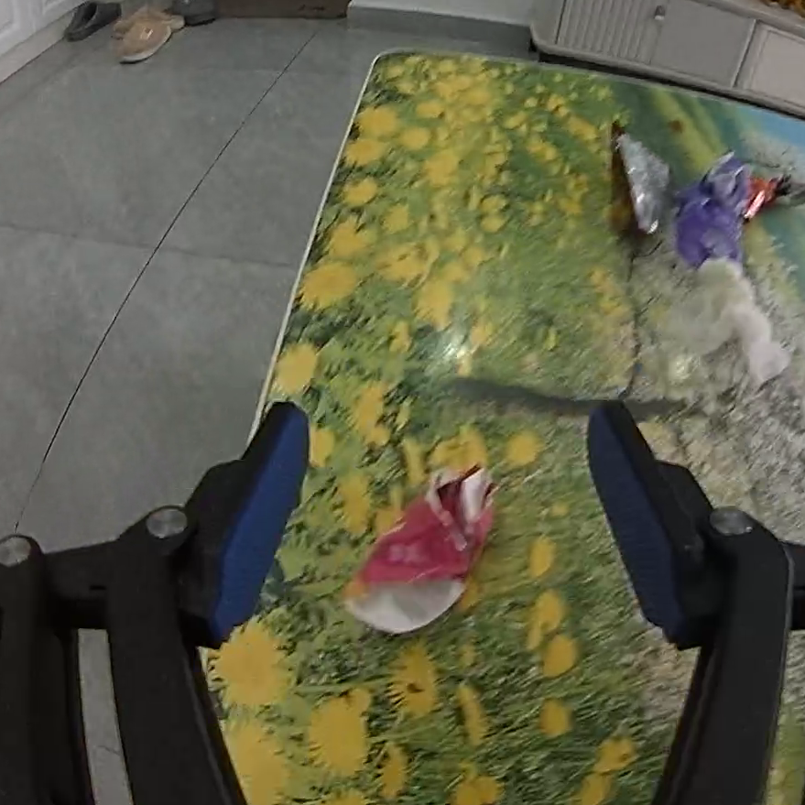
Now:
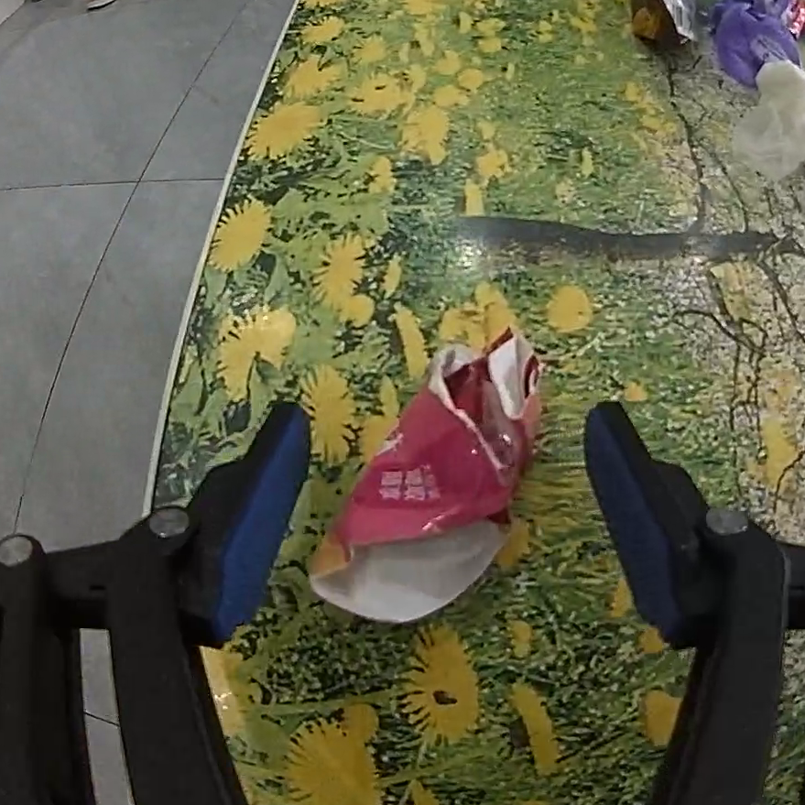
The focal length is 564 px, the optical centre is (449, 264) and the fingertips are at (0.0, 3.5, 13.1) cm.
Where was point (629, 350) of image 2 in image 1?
[559, 481]
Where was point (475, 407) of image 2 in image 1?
[453, 509]
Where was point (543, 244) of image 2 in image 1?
[510, 400]
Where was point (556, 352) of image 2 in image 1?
[509, 478]
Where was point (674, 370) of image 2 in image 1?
[589, 497]
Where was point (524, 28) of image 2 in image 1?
[520, 209]
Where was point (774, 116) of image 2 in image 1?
[706, 303]
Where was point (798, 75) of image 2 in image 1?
[730, 271]
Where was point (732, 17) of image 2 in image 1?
[690, 211]
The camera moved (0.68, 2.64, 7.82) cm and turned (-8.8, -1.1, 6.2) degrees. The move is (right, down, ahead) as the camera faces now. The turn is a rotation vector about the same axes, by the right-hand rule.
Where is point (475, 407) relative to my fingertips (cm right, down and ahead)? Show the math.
Match in image 1: (453, 509)
Lens distortion: too large to triangulate
Estimated depth ≈ 11.2 cm
Right of the camera = (x - centre x) · depth / focal length = (475 - 449) · 11.2 / 564 = 0.5 cm
Down from the camera = (y - centre y) · depth / focal length = (407 - 264) · 11.2 / 564 = 2.8 cm
Offset = (right, down, depth) - fingertips = (0.5, 2.8, 11.2) - (0.0, 3.5, 13.1) = (0.5, -0.7, -1.9) cm
Between the fingers? maybe
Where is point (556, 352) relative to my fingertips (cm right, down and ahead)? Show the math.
Match in image 1: (509, 478)
Lens distortion: too large to triangulate
Estimated depth ≈ 15.6 cm
Right of the camera = (x - centre x) · depth / focal length = (556 - 449) · 15.6 / 564 = 3.0 cm
Down from the camera = (y - centre y) · depth / focal length = (352 - 264) · 15.6 / 564 = 2.4 cm
Offset = (right, down, depth) - fingertips = (3.0, 2.4, 15.6) - (0.0, 3.5, 13.1) = (3.0, -1.1, 2.5) cm
Between the fingers? no
